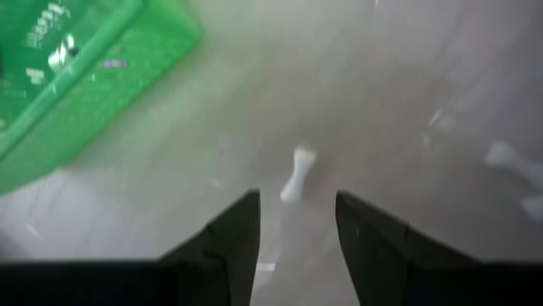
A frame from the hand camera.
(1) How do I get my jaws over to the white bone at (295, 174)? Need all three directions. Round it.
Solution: Left by 0 cm, up by 0 cm, forward by 2 cm.
